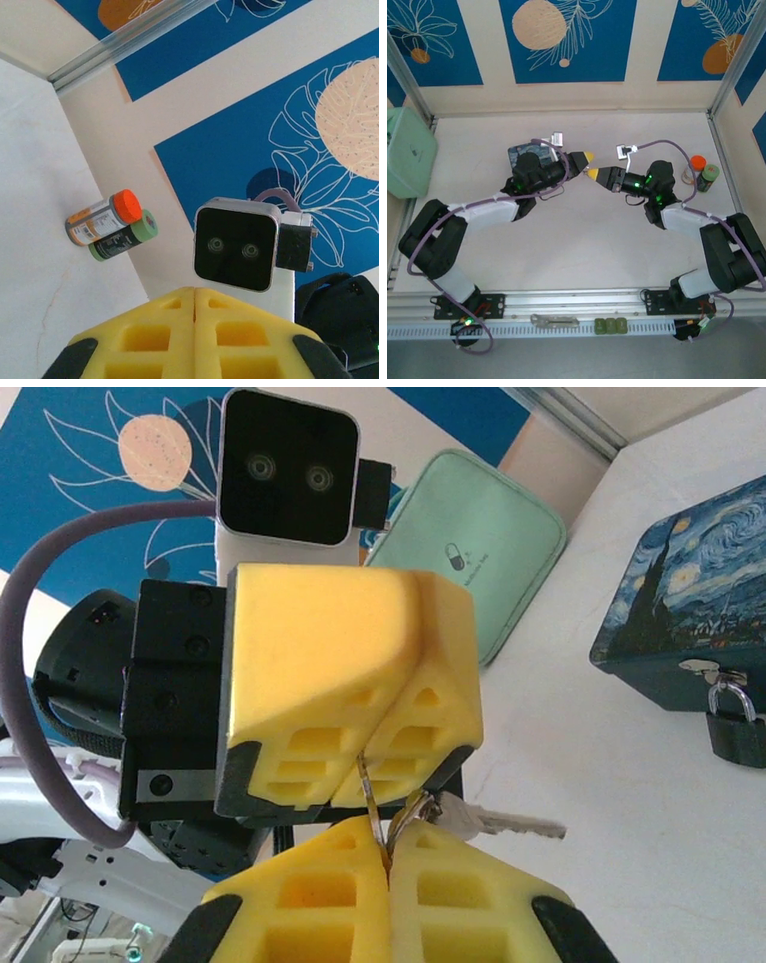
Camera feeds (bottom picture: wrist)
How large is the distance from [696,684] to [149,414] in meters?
0.75

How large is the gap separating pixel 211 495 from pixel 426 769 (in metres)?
0.71

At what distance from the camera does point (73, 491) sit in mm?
670

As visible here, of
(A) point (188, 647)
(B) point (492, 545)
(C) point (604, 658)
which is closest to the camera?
(A) point (188, 647)

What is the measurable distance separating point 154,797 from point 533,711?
1.496 feet

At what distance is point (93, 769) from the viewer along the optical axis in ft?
0.95

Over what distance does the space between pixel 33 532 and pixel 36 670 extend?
0.64m

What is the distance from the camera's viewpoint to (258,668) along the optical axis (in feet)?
0.25

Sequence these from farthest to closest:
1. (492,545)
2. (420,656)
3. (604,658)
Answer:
(492,545), (604,658), (420,656)

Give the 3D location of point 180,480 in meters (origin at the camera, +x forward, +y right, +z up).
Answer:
(0.685, -0.293, 0.282)

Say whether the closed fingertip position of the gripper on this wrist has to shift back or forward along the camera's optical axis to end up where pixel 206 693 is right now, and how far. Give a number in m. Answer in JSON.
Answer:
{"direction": "forward", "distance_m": 0.039}

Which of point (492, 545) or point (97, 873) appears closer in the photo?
point (97, 873)

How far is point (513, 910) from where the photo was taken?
61 mm

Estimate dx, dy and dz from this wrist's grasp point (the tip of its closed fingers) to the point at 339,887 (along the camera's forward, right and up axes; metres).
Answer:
(-0.021, -0.008, 0.001)

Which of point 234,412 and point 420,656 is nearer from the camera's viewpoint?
point 420,656

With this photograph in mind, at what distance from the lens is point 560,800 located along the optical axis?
406 mm

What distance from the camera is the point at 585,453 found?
0.75 metres

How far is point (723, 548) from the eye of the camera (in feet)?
0.93

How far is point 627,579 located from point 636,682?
83 mm

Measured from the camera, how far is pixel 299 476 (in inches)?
5.80

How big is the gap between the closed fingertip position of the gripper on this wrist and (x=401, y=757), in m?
0.02

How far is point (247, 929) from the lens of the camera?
57mm

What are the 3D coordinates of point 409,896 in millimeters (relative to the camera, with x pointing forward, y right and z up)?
(64, 4, -31)

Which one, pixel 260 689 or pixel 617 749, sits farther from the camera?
pixel 617 749

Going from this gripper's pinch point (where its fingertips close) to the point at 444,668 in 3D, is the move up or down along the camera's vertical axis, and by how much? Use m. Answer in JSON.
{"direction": "up", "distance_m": 0.035}

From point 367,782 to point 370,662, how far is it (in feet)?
0.11

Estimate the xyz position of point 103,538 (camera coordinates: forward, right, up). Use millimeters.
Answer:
(682, -404, 197)
